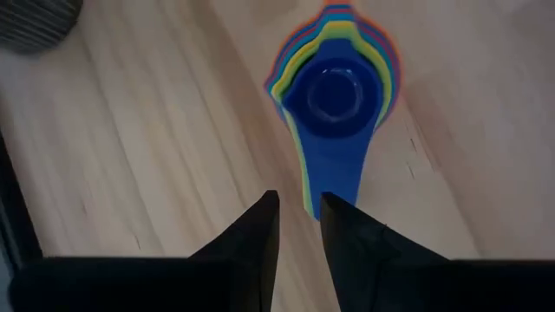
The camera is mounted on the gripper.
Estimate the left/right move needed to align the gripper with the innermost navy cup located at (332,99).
right by 2.1 centimeters
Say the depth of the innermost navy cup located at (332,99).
16.8 centimeters
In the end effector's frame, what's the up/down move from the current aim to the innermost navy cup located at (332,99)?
up by 3.1 centimeters
